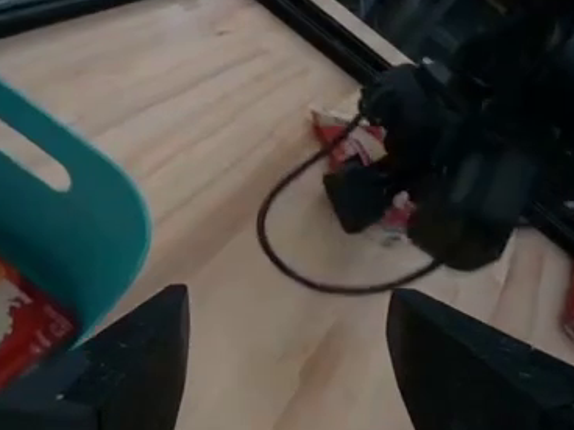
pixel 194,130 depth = 0.482 metres
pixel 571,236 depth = 0.718 metres
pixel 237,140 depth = 0.506 metres
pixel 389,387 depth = 0.413 metres
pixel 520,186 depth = 0.318 metres
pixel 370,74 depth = 0.718 metres
